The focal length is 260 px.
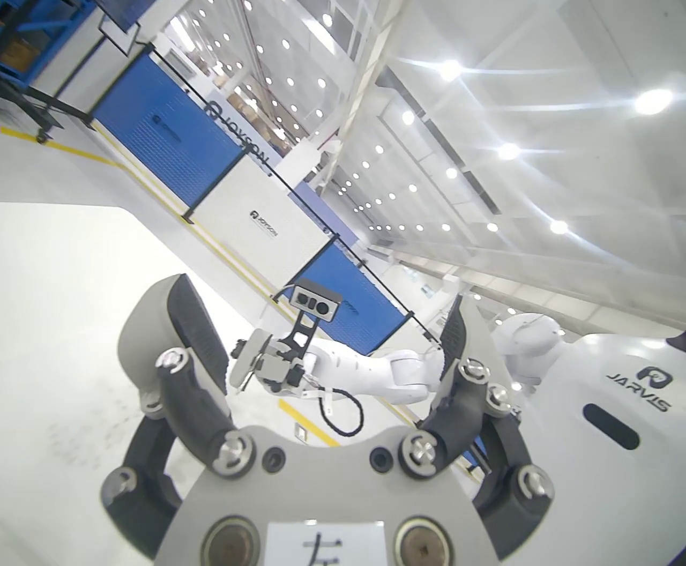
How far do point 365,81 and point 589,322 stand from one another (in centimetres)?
532.6

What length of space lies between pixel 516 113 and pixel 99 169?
4.460 metres

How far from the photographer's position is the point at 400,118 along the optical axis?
4370mm

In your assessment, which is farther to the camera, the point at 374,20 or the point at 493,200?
the point at 493,200

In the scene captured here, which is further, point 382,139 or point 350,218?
point 350,218

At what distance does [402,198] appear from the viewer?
6091 millimetres

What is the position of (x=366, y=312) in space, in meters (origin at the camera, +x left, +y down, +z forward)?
(-0.428, 0.373, 3.379)

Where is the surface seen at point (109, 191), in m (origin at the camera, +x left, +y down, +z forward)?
(1.867, -0.769, 2.028)

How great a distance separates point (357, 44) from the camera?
12.138 ft

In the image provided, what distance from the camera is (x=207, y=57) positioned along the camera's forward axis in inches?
220.27

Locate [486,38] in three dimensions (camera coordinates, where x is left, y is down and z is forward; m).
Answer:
(-1.646, -2.648, 2.539)

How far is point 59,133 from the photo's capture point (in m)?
1.971

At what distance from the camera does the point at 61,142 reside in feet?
6.225

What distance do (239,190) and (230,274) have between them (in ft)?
3.233

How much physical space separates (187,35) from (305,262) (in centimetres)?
630.8

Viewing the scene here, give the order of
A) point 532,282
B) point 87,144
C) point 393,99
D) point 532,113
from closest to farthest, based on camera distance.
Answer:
point 87,144
point 532,113
point 393,99
point 532,282

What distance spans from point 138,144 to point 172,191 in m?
0.593

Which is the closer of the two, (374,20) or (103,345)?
(103,345)

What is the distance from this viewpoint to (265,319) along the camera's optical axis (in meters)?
2.778

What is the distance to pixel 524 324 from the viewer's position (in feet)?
1.637

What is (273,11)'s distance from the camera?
13.531 ft

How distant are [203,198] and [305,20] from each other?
3.507 metres

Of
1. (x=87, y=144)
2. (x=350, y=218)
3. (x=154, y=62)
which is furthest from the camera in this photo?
(x=350, y=218)
